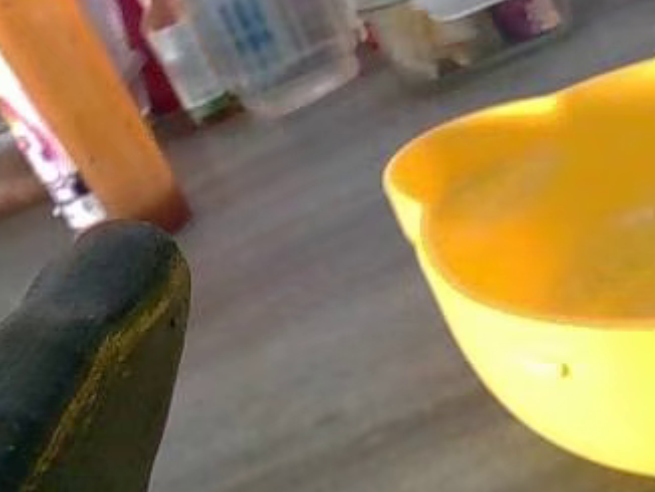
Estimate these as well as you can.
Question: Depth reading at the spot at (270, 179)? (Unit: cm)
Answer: 39.1 cm

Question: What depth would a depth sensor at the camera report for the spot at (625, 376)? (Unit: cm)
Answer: 13.2 cm

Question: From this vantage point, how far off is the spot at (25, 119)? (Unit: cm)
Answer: 35.0 cm

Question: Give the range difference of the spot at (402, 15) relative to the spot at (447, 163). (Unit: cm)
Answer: 16.6 cm

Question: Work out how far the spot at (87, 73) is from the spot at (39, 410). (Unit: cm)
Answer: 30.8 cm

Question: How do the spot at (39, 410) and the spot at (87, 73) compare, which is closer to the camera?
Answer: the spot at (39, 410)

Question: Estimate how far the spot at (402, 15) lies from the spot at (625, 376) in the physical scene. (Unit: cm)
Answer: 27.3 cm

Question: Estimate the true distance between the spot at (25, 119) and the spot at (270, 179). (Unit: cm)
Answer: 10.8 cm

